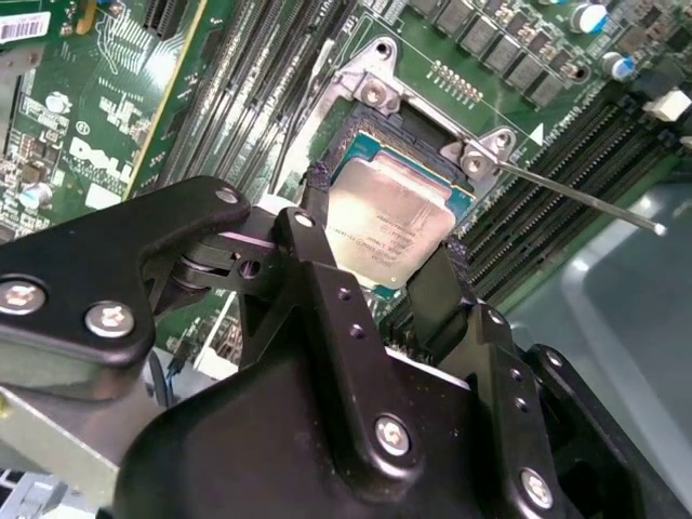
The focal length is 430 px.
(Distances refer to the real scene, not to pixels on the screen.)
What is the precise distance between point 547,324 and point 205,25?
0.567 ft

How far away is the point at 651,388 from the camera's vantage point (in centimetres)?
13.6

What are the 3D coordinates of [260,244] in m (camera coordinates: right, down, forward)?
(-0.020, -0.003, 0.102)

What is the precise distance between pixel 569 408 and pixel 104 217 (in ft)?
0.352

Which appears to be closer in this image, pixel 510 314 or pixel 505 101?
pixel 505 101

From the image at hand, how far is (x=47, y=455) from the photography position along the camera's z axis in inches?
2.29

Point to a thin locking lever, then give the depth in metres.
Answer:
[573, 194], 0.123 metres

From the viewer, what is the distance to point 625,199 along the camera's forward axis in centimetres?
17.2

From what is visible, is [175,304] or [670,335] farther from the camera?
[670,335]

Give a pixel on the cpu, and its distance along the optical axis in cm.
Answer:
(395, 211), 14.2 cm

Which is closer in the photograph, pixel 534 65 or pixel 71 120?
pixel 534 65

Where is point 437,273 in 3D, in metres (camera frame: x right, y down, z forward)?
(0.032, 0.005, 0.146)

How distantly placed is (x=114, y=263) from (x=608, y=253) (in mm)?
185

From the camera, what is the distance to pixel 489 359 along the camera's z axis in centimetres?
9.6

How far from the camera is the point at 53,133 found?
169 millimetres

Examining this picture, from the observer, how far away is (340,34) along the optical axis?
14.4 centimetres

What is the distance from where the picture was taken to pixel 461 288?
0.131 m

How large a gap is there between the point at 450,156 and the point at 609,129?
0.187 feet

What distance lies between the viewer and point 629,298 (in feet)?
0.524
